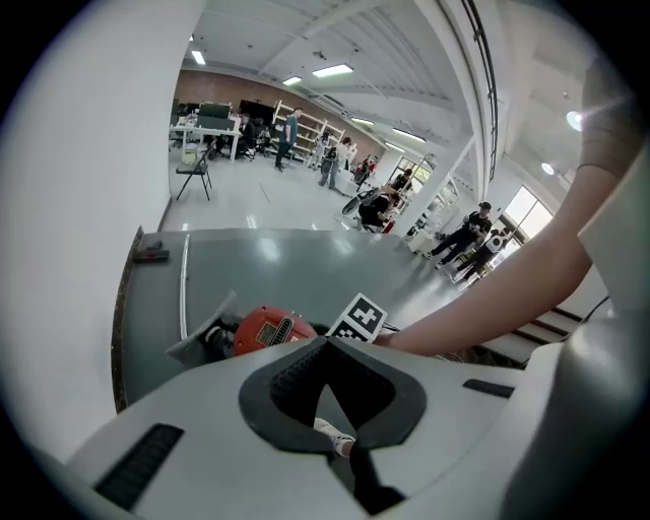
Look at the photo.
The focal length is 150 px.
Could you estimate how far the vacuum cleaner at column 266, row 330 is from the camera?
It's 15.1 inches away.
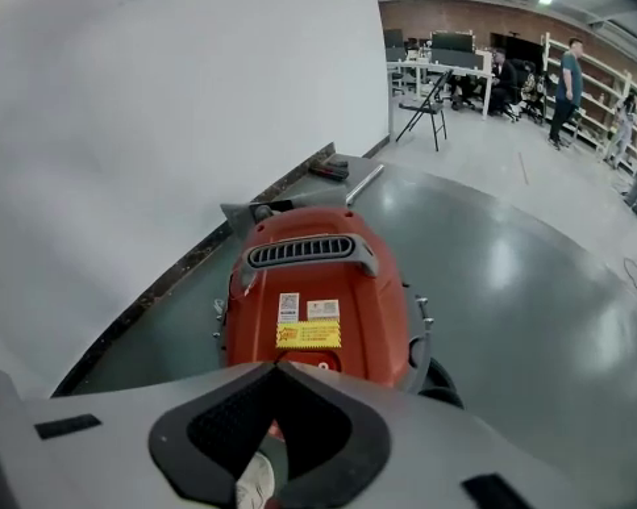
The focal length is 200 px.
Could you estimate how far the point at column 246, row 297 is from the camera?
It's 7.9 inches away.
